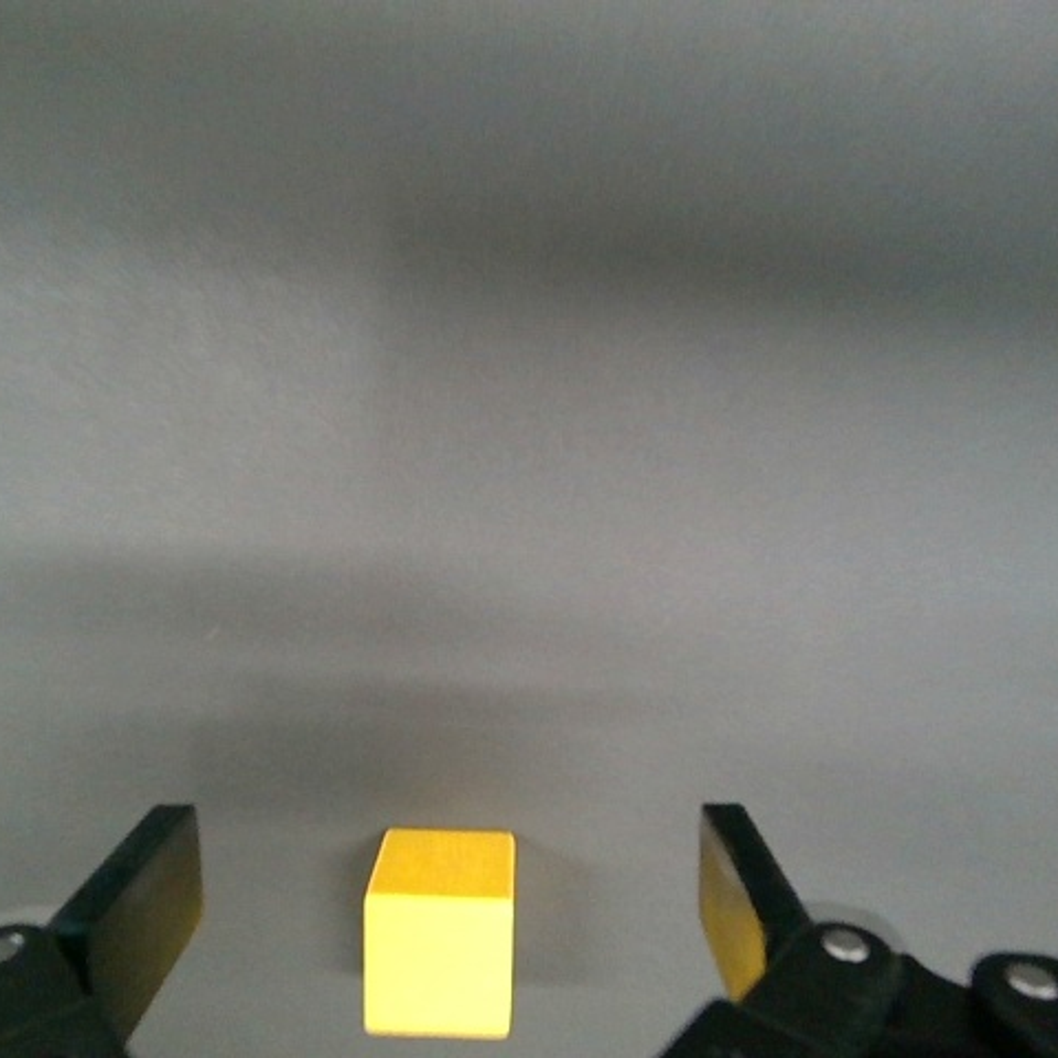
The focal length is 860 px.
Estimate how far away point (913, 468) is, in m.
0.31
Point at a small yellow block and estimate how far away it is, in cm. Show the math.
Pixel: (441, 893)
Edges: (364, 932), (511, 935)
Apparent size = sqrt((511 - 364)^2 + (935 - 932)^2) = 147 px
Physical size: about 4.9 cm
Depth = focal length * physical size / apparent size = 860 * 4.9 / 147 = 28.7 cm
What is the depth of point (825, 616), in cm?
31.7
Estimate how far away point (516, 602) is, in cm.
31.8
